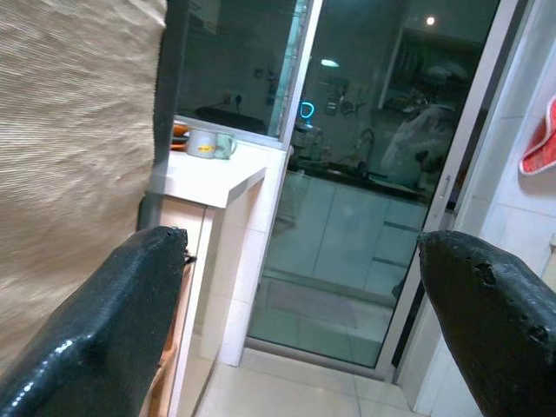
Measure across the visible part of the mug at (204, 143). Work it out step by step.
Actual span ≈ 7.3 cm
Endpoints: (189, 141), (215, 146)
Span in pixels = √((215 − 189)² + (146 − 141)²) = 26 px
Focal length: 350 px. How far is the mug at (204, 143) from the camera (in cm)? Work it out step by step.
Depth = focal length × actual span ÷ span in pixels = 350 × 7.3 ÷ 26 = 98.3 cm
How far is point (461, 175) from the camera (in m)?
1.207
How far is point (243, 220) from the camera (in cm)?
103.3
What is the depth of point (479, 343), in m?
0.073
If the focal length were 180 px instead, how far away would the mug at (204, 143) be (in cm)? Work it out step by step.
Depth = focal length × actual span ÷ span in pixels = 180 × 7.3 ÷ 26 = 50.5 cm
